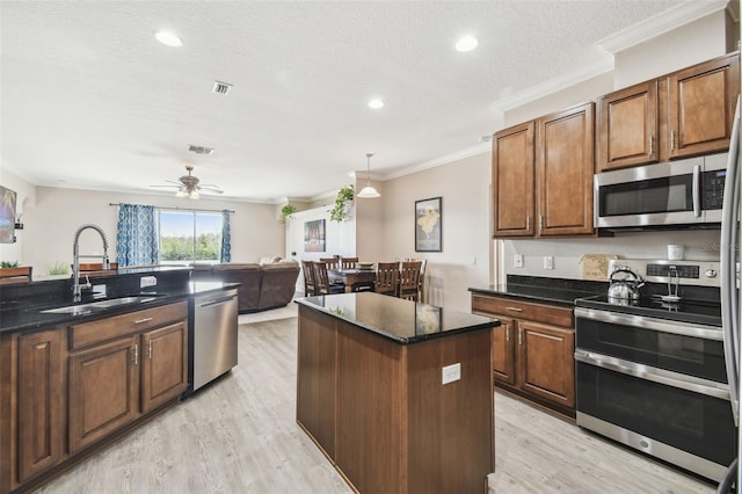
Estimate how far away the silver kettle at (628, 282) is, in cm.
240.4
